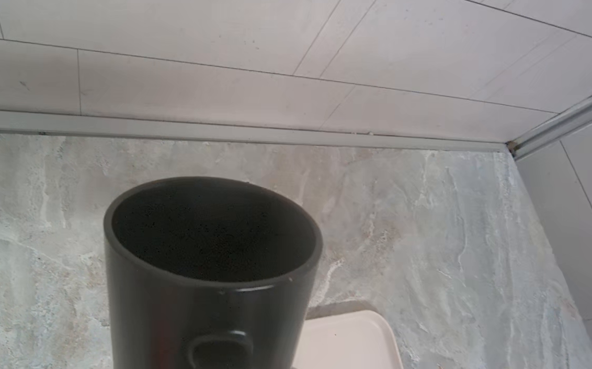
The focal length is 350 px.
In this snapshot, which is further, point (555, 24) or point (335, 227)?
point (555, 24)

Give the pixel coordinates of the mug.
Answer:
[209,282]

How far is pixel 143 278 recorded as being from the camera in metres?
0.09

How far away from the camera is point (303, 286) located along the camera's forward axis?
0.11 meters

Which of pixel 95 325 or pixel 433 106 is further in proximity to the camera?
pixel 433 106

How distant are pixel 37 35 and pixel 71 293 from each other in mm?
219

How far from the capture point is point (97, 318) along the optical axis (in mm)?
284

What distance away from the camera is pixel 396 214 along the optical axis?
54.2cm

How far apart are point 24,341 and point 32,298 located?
0.114ft

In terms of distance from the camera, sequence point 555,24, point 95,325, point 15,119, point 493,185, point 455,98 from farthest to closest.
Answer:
1. point 493,185
2. point 455,98
3. point 555,24
4. point 15,119
5. point 95,325

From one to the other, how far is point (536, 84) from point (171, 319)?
26.91 inches

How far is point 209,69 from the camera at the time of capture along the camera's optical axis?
1.290 ft

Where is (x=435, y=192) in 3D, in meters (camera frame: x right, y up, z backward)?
(0.211, -0.018, -0.607)

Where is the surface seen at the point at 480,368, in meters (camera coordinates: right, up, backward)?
(0.243, -0.234, -0.500)

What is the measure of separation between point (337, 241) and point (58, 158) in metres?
0.34

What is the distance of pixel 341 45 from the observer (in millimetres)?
428

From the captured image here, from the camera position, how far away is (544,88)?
0.65 meters

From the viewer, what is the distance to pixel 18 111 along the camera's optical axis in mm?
344
